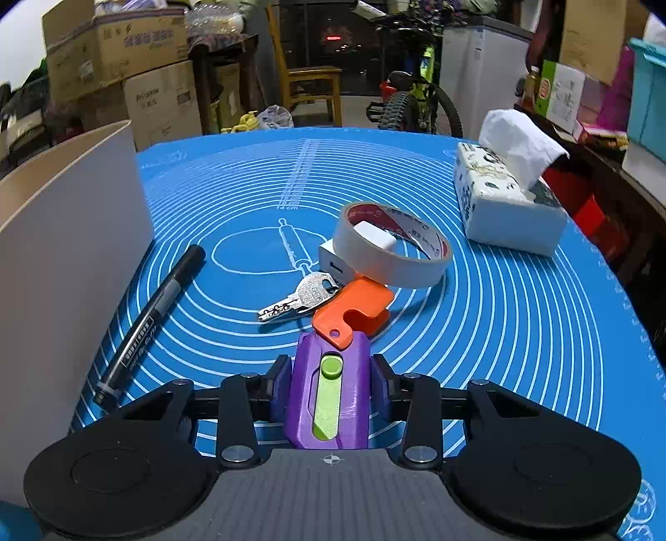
If I'm looking through this camera, how far away is the blue mat at (520, 312)?
(A) 445mm (B) 197mm (C) 296mm (D) 670mm
=> B
If I'm looking through this camera, how far away is the purple toy knife at (328, 399)?
(A) 111mm (B) 155mm
=> A
If I'm looking through this camera, how far away is the black marker at (152, 320)?
(A) 605mm (B) 407mm (C) 273mm (D) 183mm
=> D
If I'm looking through this camera, how far away is the orange blade at (354, 308)?
(A) 62mm (B) 98mm (C) 153mm
=> C
If I'm looking through this camera, how far away is the tissue box at (507, 207)?
(A) 755mm (B) 408mm (C) 221mm
=> C
If I'm looking through this camera, how far away is the surface at (227, 427)?
(A) 107mm (B) 67mm
=> B
How far from the orange blade at (354, 308) is the blue mat at (520, 312)?
(A) 229mm (B) 45mm (C) 78mm (D) 133mm
=> D
